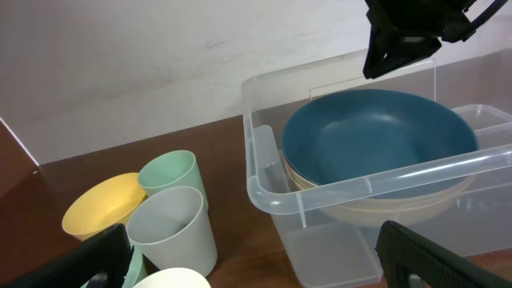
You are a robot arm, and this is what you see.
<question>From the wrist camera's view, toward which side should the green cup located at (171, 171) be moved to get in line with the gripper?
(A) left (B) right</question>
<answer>B</answer>
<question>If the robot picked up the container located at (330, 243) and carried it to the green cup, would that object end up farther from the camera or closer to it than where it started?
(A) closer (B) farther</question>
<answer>B</answer>
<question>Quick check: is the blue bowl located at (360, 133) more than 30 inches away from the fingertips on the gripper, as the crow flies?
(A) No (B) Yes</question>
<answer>A</answer>
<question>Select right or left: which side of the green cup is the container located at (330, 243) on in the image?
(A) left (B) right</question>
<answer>B</answer>
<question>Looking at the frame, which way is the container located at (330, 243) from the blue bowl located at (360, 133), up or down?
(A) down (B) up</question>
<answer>A</answer>
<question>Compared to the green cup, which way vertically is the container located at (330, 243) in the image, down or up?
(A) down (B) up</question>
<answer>A</answer>
